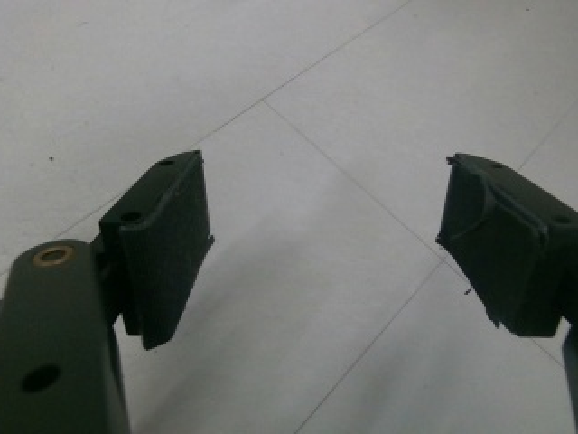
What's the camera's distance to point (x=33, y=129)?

0.142 m

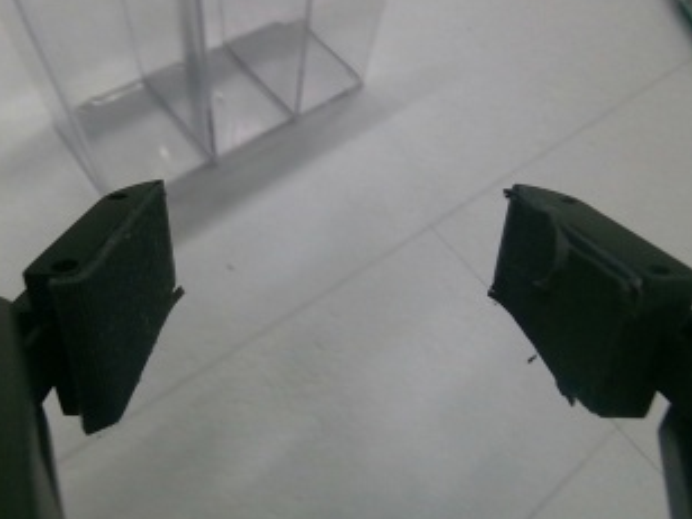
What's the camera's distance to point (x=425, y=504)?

0.146 m

